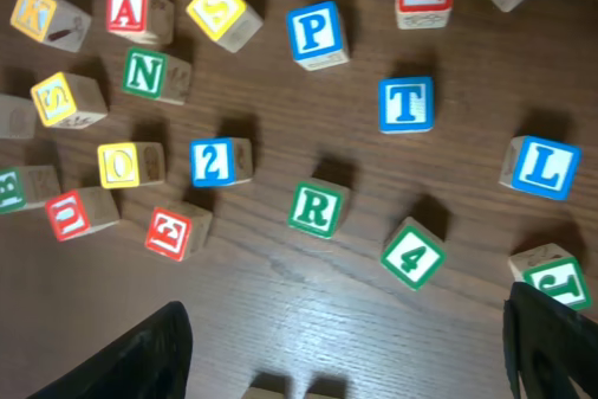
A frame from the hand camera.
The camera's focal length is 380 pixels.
To move the view from the green block @ <144, 62> over to the green-edged cube @ <415, 249>, should the frame pan right or left?
Answer:
Right.
If I exchange the positions of the green-edged cube @ <415, 249> and the green block @ <144, 62>, which way does the green-edged cube @ <415, 249> travel in this photo, right or left?
Answer:
Left.
If the camera image were accidentally flipped horizontally twice, which side of the gripper would the yellow block @ <215, 8> be on, left or right?
Answer:
Left.
